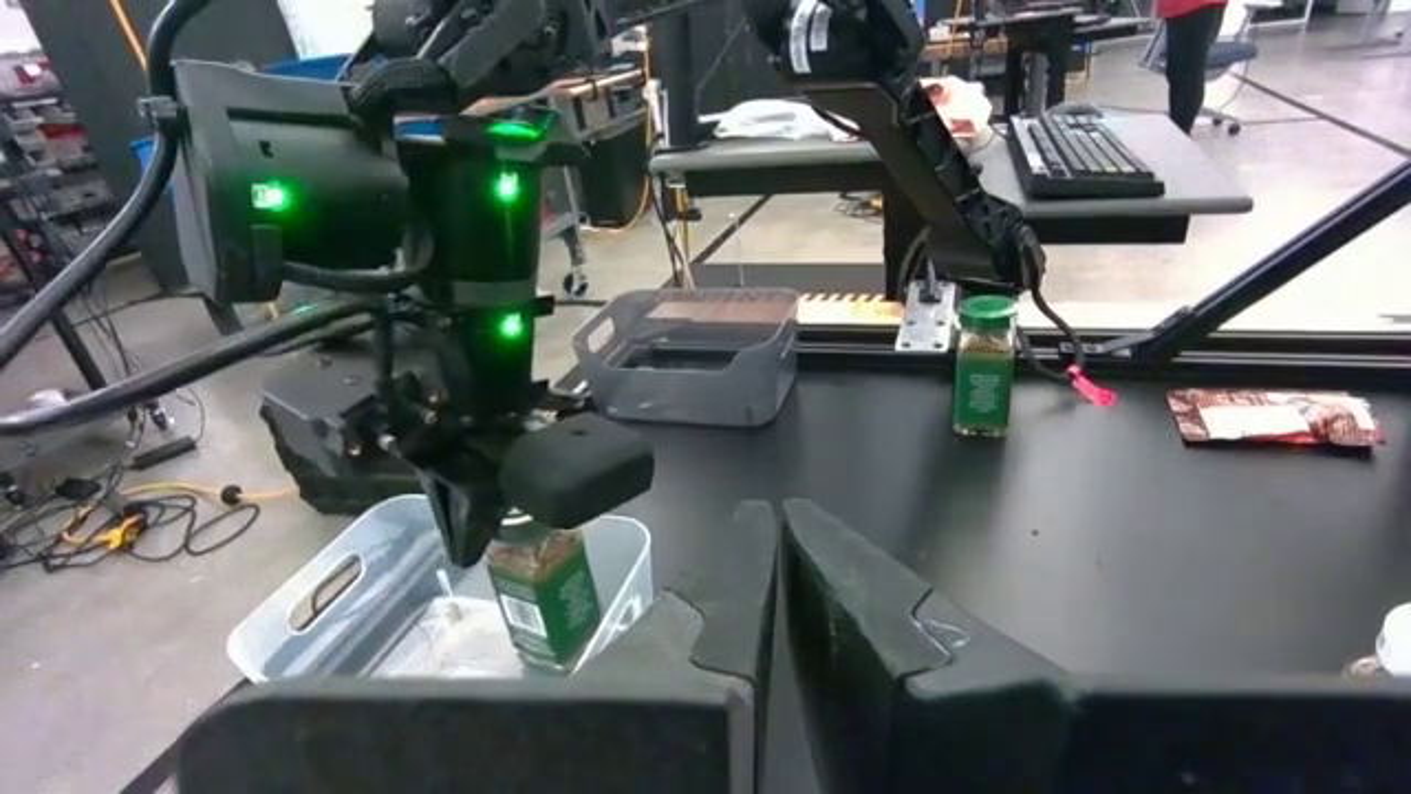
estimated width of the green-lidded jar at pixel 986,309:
41 mm.
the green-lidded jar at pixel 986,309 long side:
111 mm.
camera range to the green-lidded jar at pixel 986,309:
554 mm.
